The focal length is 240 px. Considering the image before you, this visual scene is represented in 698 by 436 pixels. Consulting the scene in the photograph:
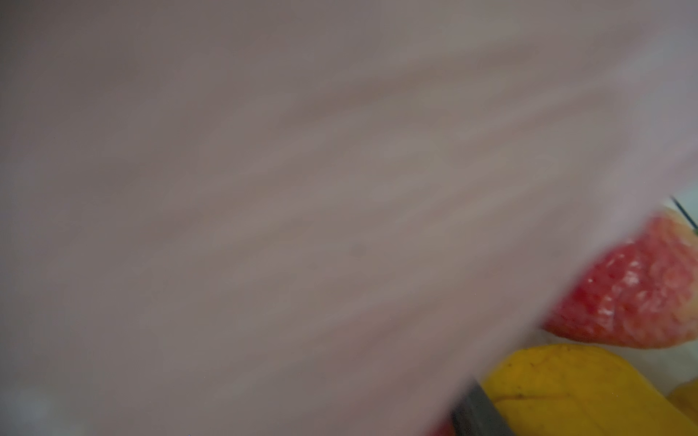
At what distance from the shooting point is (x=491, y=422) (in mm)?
63
